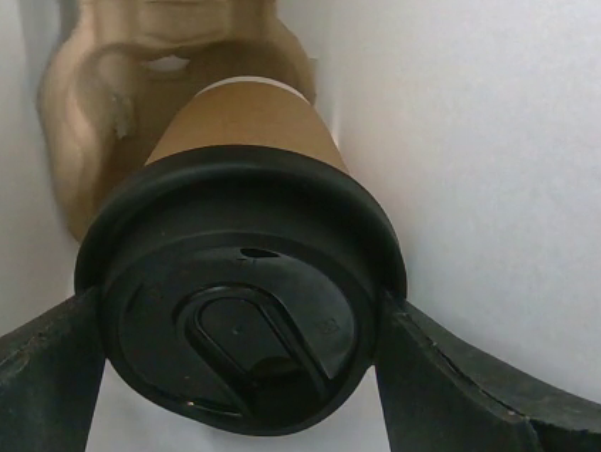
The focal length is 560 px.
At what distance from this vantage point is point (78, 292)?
5.39 inches

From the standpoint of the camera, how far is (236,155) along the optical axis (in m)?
0.124

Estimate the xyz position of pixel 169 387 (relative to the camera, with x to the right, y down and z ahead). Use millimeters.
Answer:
(-35, 44, 148)

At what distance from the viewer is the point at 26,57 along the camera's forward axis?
0.227m

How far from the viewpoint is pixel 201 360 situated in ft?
0.453

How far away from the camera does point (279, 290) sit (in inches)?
5.10

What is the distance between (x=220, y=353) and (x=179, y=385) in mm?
18

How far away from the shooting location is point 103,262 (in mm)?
136

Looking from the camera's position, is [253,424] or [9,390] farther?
[253,424]

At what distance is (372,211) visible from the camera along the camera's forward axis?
134 millimetres

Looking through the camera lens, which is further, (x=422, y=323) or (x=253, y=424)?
(x=253, y=424)

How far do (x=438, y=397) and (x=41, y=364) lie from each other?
71 mm

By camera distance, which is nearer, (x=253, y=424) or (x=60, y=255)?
(x=253, y=424)

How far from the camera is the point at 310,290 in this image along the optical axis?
13.0cm

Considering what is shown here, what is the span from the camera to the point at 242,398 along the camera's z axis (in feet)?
0.480

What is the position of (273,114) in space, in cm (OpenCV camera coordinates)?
(-0.8, -3.1, 15.7)

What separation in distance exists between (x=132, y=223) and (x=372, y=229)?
2.25 inches

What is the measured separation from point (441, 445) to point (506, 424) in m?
0.027

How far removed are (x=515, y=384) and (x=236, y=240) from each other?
60mm

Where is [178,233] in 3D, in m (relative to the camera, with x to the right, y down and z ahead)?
(-0.027, 0.002, 0.119)

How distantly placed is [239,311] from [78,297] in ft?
0.126

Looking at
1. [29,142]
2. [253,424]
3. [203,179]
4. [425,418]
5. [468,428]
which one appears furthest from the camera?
[29,142]

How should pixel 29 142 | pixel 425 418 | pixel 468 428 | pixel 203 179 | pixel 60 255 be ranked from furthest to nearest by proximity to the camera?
pixel 60 255 > pixel 29 142 > pixel 203 179 > pixel 425 418 > pixel 468 428
